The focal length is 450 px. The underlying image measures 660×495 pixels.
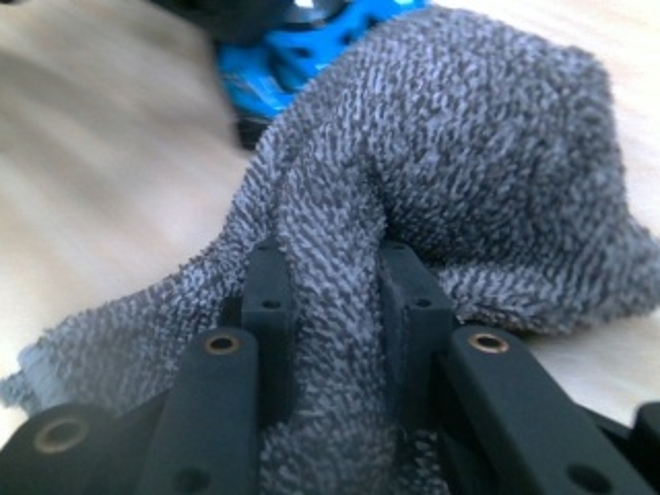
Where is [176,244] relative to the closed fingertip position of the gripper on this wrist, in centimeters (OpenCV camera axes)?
(-4.5, -0.7, 1.9)

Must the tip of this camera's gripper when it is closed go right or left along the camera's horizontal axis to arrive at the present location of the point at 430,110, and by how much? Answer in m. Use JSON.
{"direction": "right", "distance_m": 0.020}

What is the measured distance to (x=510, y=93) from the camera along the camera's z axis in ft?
0.271

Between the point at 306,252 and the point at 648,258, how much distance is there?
0.062 meters

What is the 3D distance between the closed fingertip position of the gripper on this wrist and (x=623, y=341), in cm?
7.4

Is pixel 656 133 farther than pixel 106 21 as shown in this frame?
No

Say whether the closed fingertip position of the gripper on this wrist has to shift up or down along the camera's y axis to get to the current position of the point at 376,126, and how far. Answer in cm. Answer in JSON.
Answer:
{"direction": "up", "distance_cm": 3.0}

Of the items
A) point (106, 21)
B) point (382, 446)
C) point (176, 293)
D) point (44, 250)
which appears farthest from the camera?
point (106, 21)

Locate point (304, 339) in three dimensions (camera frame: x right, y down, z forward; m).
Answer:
(-0.005, 0.017, 0.081)

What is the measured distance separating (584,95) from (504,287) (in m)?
0.036

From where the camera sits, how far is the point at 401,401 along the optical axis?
0.076 m

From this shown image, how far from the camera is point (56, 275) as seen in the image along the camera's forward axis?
0.130 meters

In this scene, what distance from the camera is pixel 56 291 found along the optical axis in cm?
12.8

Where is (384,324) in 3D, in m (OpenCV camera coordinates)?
(0.010, 0.014, 0.083)

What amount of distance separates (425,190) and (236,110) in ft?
0.229

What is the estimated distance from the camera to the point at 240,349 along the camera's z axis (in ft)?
0.216

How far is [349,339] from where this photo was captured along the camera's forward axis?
80 mm

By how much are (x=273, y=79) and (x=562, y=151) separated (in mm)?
80

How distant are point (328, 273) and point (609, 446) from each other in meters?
0.048

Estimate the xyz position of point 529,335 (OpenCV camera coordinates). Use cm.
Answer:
(4.1, 1.8, 9.8)

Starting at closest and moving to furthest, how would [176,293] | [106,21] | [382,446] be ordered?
[382,446] < [176,293] < [106,21]

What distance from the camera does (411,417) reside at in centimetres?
7.7

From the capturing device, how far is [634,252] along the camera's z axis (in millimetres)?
85

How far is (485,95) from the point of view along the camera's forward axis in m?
0.083

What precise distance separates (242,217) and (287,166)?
16 millimetres

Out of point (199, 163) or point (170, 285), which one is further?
point (199, 163)

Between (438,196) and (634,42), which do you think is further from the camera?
(634,42)
